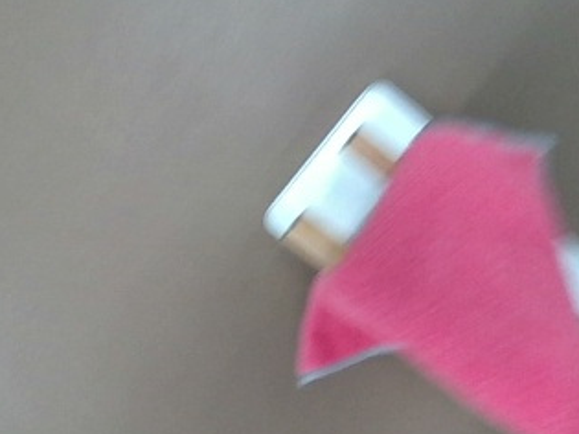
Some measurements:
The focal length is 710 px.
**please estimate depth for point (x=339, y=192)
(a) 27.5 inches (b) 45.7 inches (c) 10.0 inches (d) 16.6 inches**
d

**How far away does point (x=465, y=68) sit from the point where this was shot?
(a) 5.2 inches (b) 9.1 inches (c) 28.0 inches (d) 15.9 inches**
d

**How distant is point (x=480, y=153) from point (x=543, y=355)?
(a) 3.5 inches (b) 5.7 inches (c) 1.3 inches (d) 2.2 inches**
a

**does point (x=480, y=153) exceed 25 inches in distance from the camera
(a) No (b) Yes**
a

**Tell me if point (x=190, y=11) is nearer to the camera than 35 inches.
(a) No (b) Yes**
b

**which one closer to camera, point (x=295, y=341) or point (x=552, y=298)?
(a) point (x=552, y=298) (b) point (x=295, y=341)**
a

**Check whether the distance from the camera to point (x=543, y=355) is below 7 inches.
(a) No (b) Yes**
a

